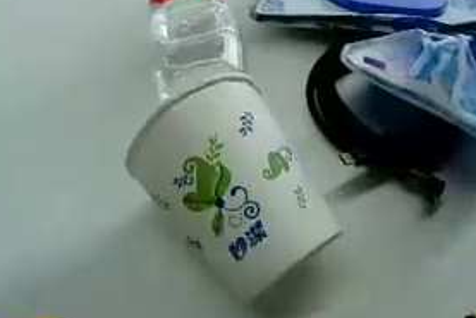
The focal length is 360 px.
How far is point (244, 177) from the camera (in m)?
0.134
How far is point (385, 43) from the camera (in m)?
0.179
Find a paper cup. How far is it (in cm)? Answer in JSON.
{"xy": [212, 157], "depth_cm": 13.4}
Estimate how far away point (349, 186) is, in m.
0.197
